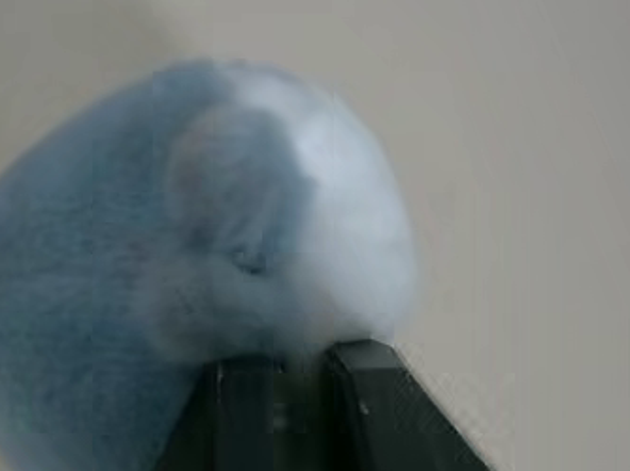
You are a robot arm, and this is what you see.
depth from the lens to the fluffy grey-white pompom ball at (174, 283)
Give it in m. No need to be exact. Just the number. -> 0.09
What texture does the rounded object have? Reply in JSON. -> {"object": "rounded object", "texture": "soft and fuzzy"}
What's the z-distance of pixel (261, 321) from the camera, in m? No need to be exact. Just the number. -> 0.08
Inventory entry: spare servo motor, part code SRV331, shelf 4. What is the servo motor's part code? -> The servo motor's part code is SRV331.
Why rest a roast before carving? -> Resting helps the meat hold on to its juices when it is cut.
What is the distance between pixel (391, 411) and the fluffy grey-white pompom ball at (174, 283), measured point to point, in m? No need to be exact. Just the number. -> 0.03
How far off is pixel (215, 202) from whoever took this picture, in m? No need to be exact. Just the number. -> 0.09
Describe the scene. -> A soft, rounded, blue-grey and white object fills much of the left and middle of the view, just beyond a pair of dark gripper jaws. The background is a plain, pale beige-grey surface, and the image is rather blurry.
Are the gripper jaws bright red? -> No, the gripper jaws are black.
